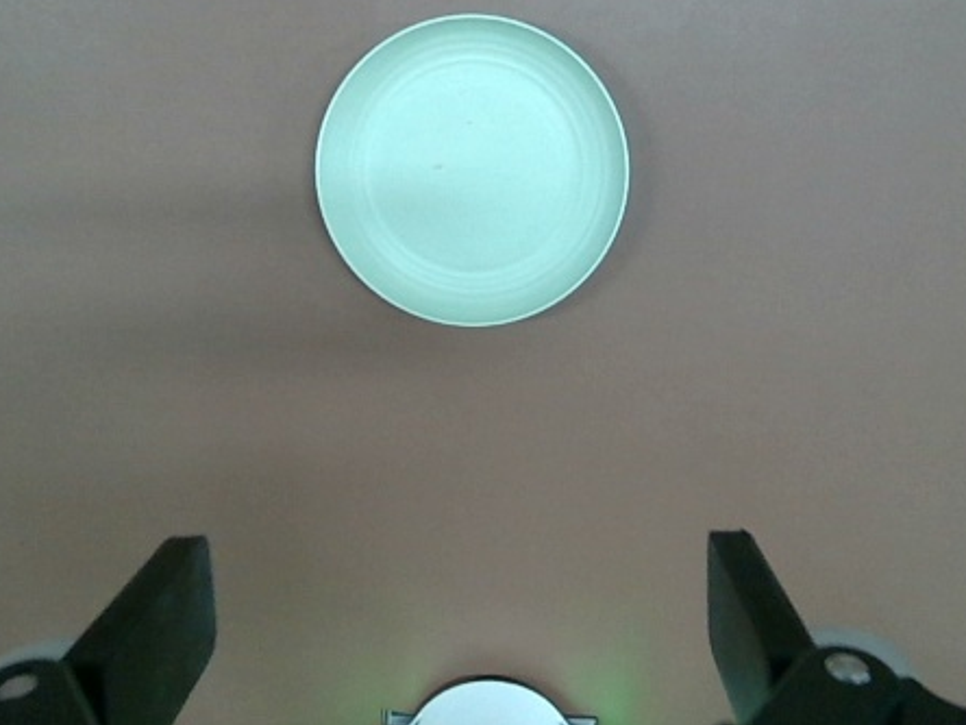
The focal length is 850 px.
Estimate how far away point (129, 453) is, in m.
0.673
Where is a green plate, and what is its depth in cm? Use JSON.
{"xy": [471, 140], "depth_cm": 61.6}
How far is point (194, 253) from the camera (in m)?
0.639
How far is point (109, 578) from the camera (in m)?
0.696
